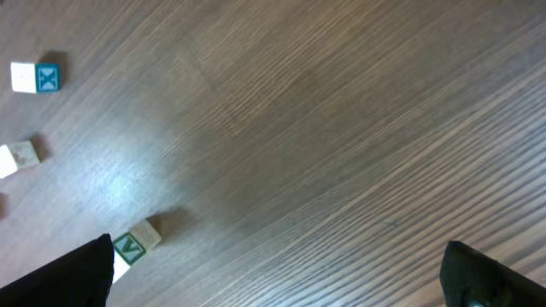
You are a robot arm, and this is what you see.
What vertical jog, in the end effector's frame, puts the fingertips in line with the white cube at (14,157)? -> Down: 4.3 in
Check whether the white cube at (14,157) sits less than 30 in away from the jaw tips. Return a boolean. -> True
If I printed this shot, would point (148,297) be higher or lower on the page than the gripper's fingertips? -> Lower
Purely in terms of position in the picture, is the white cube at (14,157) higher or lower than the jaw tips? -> Higher
